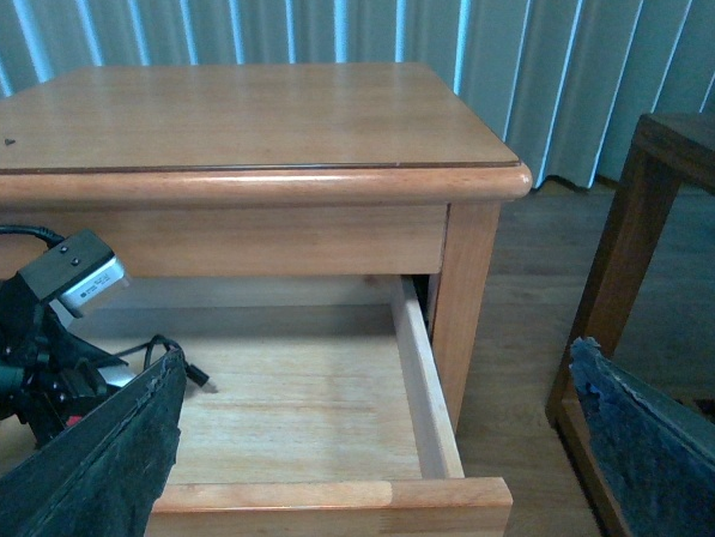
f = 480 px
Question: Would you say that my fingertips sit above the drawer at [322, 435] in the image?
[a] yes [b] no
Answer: a

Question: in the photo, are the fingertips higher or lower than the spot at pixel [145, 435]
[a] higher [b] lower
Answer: a

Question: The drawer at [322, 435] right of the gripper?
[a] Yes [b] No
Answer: b

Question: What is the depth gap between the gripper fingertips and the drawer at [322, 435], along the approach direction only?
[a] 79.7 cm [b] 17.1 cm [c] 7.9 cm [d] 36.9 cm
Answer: b

